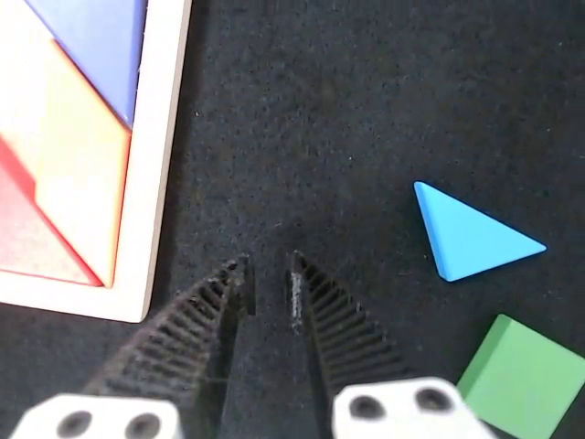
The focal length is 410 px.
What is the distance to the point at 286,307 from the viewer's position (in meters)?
0.145

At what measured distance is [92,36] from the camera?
0.414 feet

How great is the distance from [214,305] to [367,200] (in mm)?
63

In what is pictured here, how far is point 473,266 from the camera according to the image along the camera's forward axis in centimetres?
13.5

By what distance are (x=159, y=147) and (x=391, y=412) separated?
97 mm

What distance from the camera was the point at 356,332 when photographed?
0.097m

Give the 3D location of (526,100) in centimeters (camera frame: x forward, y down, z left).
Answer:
(13.8, -3.7, -7.9)

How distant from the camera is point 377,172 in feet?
0.454

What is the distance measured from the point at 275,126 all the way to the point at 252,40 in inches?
1.08

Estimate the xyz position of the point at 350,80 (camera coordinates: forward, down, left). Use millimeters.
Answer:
(135, -43, -20)

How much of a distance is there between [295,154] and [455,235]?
58 mm

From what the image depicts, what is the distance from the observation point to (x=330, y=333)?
0.098 metres

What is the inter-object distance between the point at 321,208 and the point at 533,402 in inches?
3.85

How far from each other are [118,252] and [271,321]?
2.17 inches

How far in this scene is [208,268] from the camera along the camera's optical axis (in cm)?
13.9

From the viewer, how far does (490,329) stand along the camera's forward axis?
146mm

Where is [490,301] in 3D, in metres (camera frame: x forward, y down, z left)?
(0.146, 0.031, -0.071)

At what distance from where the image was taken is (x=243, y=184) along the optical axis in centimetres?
13.7
